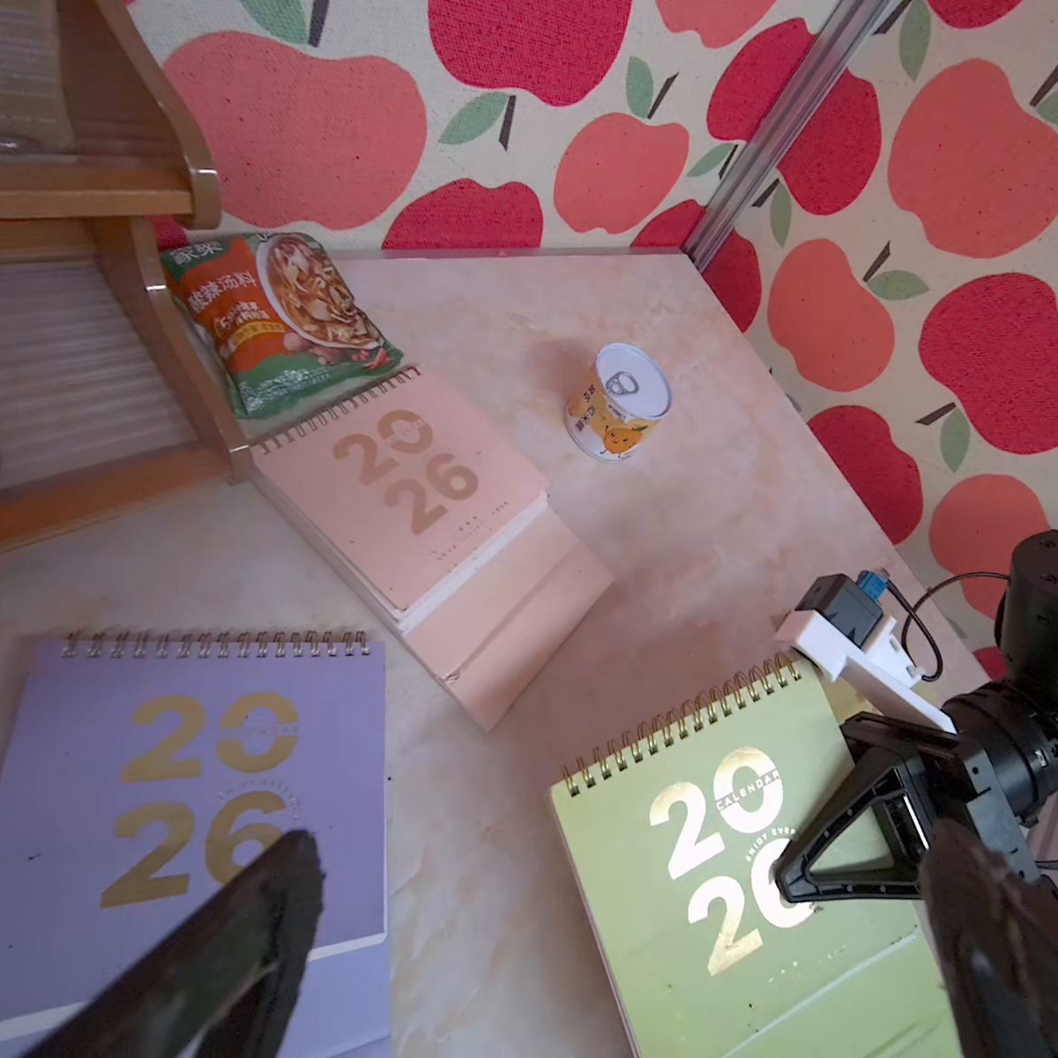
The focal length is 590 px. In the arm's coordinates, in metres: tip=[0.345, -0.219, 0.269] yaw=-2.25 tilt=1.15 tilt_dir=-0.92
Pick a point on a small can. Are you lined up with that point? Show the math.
Small can: pixel (619, 402)
Going straight down, the gripper lands at: (360, 930)
Error right in the image ≈ 0.113 m
Error up in the image ≈ 0.331 m
Image right, in the arm's axes = (cos(yaw), sin(yaw)) = (cos(-2.25), sin(-2.25)) = (-0.628, -0.778)
Image up, in the arm's axes = (-sin(yaw), cos(yaw)) = (0.778, -0.628)
Move = error right * image right + error up * image up = 0.113 * (-0.628, -0.778) + 0.331 * (0.778, -0.628) = (0.187, -0.296) m
Goal = tip + move = (0.345, -0.219) + (0.187, -0.296) = (0.532, -0.515) m
Length of the move = sqrt(0.187^2 + (-0.296)^2) = 0.350 m
Lined up (within 0.02 m)? 0.350 >= 0.02, so no
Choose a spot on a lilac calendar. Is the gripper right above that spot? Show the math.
Lilac calendar: pixel (184, 743)
Going straight down, the gripper lands at: (360, 930)
Error right in the image ≈ -0.094 m
Error up in the image ≈ 0.067 m
Image right, in the arm's axes = (cos(yaw), sin(yaw)) = (cos(-2.25), sin(-2.25)) = (-0.628, -0.778)
Image up, in the arm's axes = (-sin(yaw), cos(yaw)) = (0.778, -0.628)
Move = error right * image right + error up * image up = -0.094 * (-0.628, -0.778) + 0.067 * (0.778, -0.628) = (0.111, 0.031) m
Goal = tip + move = (0.345, -0.219) + (0.111, 0.031) = (0.456, -0.188) m
Length of the move = sqrt(0.111^2 + 0.031^2) = 0.115 m
Lined up (within 0.02 m)? 0.115 >= 0.02, so no
